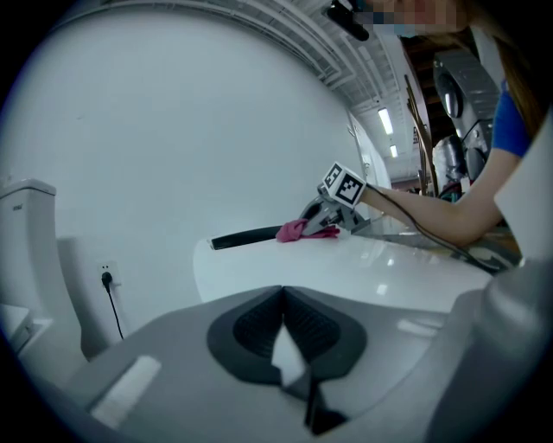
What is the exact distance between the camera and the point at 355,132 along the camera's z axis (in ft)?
6.049

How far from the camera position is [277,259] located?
0.218 metres

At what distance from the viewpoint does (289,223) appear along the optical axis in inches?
12.10

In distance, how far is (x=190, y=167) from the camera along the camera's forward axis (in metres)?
0.436

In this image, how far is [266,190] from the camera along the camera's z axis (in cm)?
65.3

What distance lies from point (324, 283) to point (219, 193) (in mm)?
509

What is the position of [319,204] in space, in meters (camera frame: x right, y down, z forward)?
(0.109, -0.042, 0.330)

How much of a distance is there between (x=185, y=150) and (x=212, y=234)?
36.4 cm

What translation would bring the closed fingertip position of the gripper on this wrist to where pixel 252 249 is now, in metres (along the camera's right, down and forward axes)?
(-0.061, 0.008, 0.157)

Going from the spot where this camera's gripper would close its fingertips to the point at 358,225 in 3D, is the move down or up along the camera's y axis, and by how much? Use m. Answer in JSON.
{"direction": "up", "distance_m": 0.041}

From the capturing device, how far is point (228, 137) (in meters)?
0.540

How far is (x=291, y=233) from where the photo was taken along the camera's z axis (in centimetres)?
29.4

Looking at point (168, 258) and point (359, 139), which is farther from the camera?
point (359, 139)

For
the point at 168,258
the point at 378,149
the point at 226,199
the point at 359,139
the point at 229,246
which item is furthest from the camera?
the point at 378,149

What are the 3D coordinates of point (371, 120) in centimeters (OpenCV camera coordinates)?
(224.5, -240.9, 226.3)

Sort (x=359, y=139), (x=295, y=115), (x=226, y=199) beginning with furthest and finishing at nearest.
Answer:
(x=359, y=139)
(x=295, y=115)
(x=226, y=199)

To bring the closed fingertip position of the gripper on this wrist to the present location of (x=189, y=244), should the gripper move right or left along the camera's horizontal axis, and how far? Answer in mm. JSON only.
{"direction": "left", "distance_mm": 333}

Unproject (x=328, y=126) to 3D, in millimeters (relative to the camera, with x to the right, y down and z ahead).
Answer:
(571, -1053, 1216)

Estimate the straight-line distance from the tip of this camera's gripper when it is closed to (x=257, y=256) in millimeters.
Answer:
130

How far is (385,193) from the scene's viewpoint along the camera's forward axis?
244 millimetres

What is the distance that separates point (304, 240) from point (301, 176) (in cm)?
62.9

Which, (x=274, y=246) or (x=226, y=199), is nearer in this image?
(x=274, y=246)

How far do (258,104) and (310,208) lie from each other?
2.623 ft

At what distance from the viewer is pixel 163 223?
0.372 m

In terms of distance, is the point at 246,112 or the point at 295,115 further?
the point at 295,115

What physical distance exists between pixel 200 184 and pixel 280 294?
1.696ft

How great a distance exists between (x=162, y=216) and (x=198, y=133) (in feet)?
1.247
